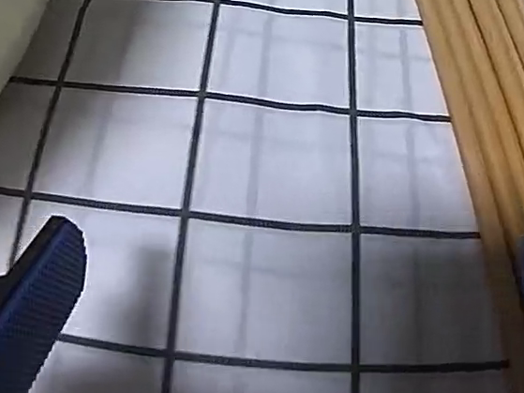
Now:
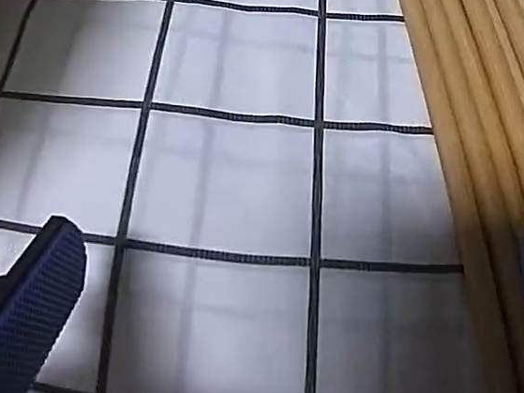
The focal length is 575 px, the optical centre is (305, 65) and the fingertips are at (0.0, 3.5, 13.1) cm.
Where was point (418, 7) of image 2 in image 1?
[434, 13]
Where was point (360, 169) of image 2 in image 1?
[389, 151]
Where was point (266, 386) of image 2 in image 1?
[317, 337]
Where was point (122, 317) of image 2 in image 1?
[187, 280]
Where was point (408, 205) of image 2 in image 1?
[432, 182]
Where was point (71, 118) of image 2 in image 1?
[131, 106]
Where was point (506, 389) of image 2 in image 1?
[520, 339]
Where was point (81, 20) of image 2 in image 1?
[134, 18]
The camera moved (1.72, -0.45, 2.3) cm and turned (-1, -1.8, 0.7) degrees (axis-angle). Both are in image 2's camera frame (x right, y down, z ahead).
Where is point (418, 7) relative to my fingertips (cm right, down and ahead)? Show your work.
In image 1: (434, 13)
Lens distortion: small
Without the rotation = (434, 13) rotated by (1, 1.8, -0.7) degrees = (453, 1)
Parallax in x = 453 - 418 = 35 px
Pixels from centre = 453 - 305 = 148 px
Depth = (focal length · move right - pixels from centre · move ahead) / parallax = (575 · 1.72 - 148 · 2.3) / 35 = (989 - 340.4) / 35 = 648.6 / 35 = 18.5 cm
Right of the camera = (x - centre x) · depth / focal length = (418 - 305) · 18.5 / 575 = 3.6 cm
Down from the camera = (y - centre y) · depth / focal length = (7 - 65) · 18.5 / 575 = -1.9 cm
Offset = (right, down, depth) - fingertips = (3.6, -1.9, 18.5) - (0.0, 3.5, 13.1) = (3.6, -5.4, 5.4) cm
Is that point where the fingertips would close? no
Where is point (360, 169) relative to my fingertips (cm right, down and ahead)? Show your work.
In image 1: (389, 151)
Lens distortion: small
Without the rotation = (389, 151) rotated by (1, 1.8, -0.7) degrees = (408, 140)
Parallax in x = 408 - 360 = 48 px
Pixels from centre = 408 - 305 = 103 px
Depth = (focal length · move right - pixels from centre · move ahead) / parallax = (575 · 1.72 - 103 · 2.3) / 48 = (989 - 236.9) / 48 = 752.1 / 48 = 15.7 cm
Right of the camera = (x - centre x) · depth / focal length = (360 - 305) · 15.7 / 575 = 1.5 cm
Down from the camera = (y - centre y) · depth / focal length = (169 - 65) · 15.7 / 575 = 2.8 cm
Offset = (right, down, depth) - fingertips = (1.5, 2.8, 15.7) - (0.0, 3.5, 13.1) = (1.5, -0.7, 2.6) cm
Is that point where the fingertips would close? no
